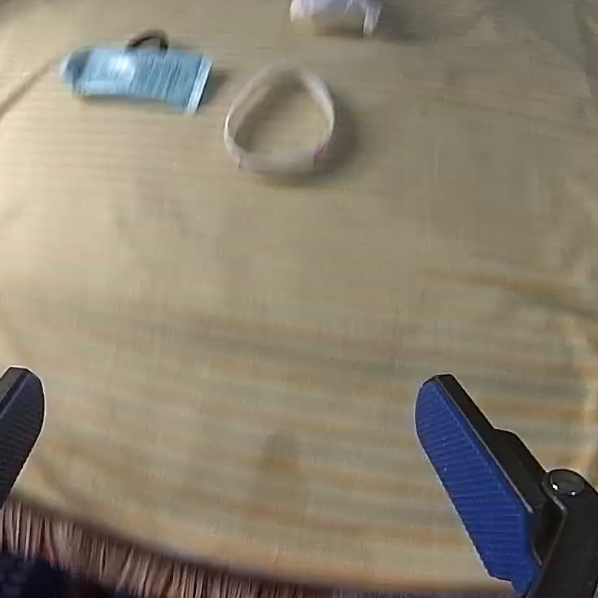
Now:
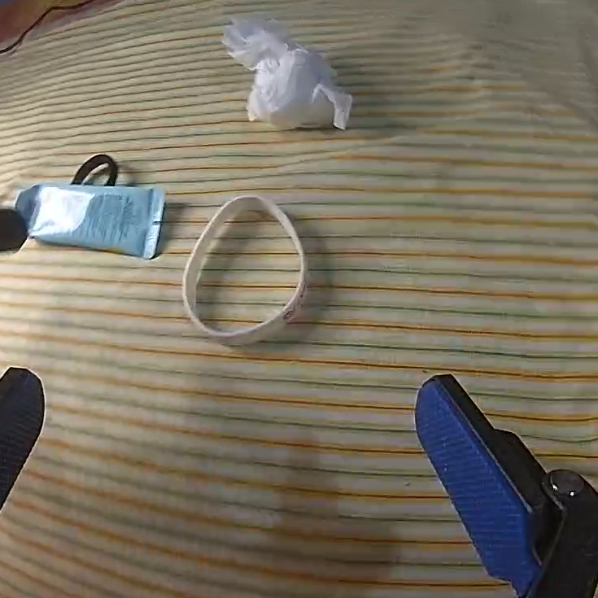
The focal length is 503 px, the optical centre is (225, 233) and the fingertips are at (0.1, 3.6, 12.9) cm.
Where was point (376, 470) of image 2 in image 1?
[391, 285]
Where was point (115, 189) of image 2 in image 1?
[166, 54]
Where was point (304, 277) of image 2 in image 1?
[333, 128]
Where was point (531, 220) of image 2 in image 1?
[524, 116]
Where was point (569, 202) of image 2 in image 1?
[556, 110]
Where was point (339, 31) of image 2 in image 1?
out of view
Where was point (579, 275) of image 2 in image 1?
[565, 160]
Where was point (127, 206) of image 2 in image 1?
[176, 67]
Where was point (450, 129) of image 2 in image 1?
[459, 45]
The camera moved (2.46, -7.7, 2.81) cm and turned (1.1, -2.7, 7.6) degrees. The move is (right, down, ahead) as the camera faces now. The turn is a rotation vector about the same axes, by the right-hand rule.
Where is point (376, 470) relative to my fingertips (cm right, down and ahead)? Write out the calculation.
In image 1: (391, 285)
Lens distortion: too large to triangulate
Depth by eye ≈ 17.3 cm
Right of the camera ≈ 5.9 cm
Down from the camera ≈ 9.2 cm
Offset = (right, down, depth) - fingertips = (5.9, 9.2, 17.3) - (0.1, 3.6, 12.9) = (5.8, 5.6, 4.4) cm
Between the fingers? no
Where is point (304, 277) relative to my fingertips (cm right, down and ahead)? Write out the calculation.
In image 1: (333, 128)
Lens distortion: small
With the camera's turn undone = (333, 128) rotated by (-1.1, 2.7, -7.6) degrees = (343, 122)
Disparity in y = 122 - 277 = -155 px
Pixels from centre = 122 - 233 = -111 px
Depth = (focal length × move down - pixels from centre × move ahead) / disparity = (503 × (-7.7) - (-111) × 2.81) / (-155) = (-3873.1 - (-311.91)) / (-155) = -3561.19 / (-155) = 23.0 cm
Right of the camera = (x - centre x) × depth / focal length = (304 - 225) × 23.0 / 503 = 3.6 cm
Down from the camera = (y - centre y) × depth / focal length = (277 - 233) × 23.0 / 503 = 2.0 cm
Offset = (right, down, depth) - fingertips = (3.6, 2.0, 23.0) - (0.1, 3.6, 12.9) = (3.5, -1.6, 10.1) cm
Between the fingers? no
